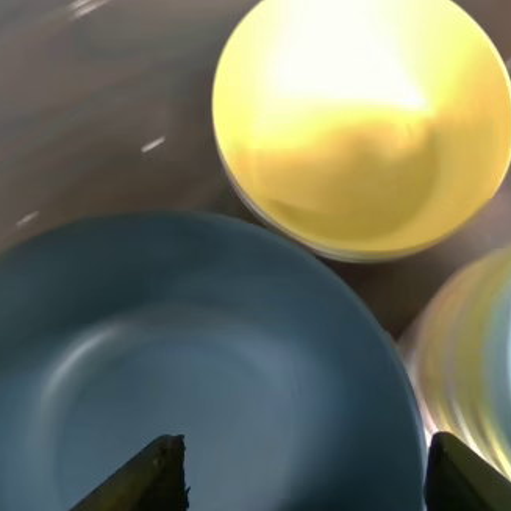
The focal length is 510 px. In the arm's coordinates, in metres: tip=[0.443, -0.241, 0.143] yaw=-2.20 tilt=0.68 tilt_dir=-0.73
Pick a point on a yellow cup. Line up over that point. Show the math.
Yellow cup: at (364, 113)
Where the gripper would land: (267, 421)
Error right in the image: about 0.040 m
Error up in the image: about 0.138 m
Image right, in the arm's axes = (cos(yaw), sin(yaw)) = (cos(-2.20), sin(-2.20)) = (-0.589, -0.808)
Image up, in the arm's axes = (-sin(yaw), cos(yaw)) = (0.808, -0.589)
Move = error right * image right + error up * image up = 0.040 * (-0.589, -0.808) + 0.138 * (0.808, -0.589) = (0.088, -0.114) m
Goal = tip + move = (0.443, -0.241) + (0.088, -0.114) = (0.531, -0.355) m
Length of the move = sqrt(0.088^2 + (-0.114)^2) = 0.144 m
Lined up already (within 0.02 m)? 0.144 >= 0.02, so no
